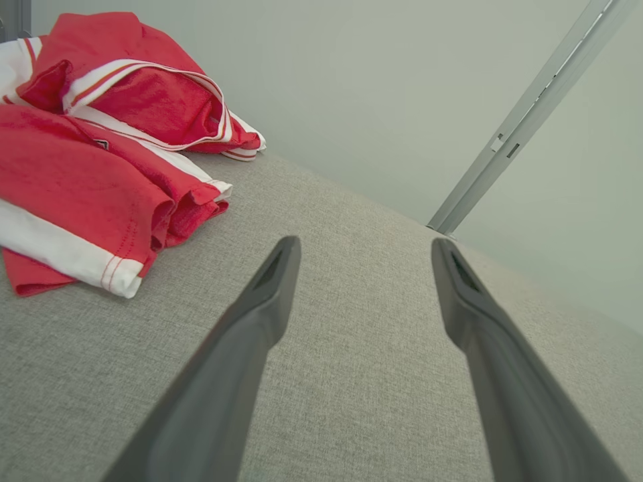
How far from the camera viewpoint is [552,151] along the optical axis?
64.7 cm

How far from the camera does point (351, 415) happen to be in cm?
20.9

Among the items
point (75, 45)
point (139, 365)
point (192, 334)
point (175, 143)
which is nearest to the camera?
point (139, 365)

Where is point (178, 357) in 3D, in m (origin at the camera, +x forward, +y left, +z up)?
(0.198, 0.082, -0.068)

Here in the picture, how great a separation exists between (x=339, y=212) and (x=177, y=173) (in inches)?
7.44

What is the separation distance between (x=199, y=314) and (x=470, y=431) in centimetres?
20.8

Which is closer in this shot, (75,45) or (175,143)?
(75,45)

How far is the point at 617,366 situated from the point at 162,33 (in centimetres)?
67.2

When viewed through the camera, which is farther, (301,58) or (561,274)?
(561,274)

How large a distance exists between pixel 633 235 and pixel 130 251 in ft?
3.326

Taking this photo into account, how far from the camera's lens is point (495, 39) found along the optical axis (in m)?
0.552

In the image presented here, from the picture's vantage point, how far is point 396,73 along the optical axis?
0.615 meters

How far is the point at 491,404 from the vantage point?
0.212ft

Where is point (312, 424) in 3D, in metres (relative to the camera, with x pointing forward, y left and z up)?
(0.198, 0.005, -0.109)

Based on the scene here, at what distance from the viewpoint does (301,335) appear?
0.237 meters

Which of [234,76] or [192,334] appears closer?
[192,334]

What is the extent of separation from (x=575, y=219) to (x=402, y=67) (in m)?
0.546

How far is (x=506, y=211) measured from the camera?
0.740 meters

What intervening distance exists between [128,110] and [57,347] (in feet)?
0.690

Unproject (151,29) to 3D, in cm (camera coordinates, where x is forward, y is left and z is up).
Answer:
(33.2, 17.2, 21.5)

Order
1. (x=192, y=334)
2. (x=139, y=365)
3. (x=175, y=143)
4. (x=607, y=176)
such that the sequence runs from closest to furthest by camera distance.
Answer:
1. (x=139, y=365)
2. (x=192, y=334)
3. (x=175, y=143)
4. (x=607, y=176)

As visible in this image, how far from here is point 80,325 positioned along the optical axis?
0.629ft

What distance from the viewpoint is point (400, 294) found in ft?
1.021
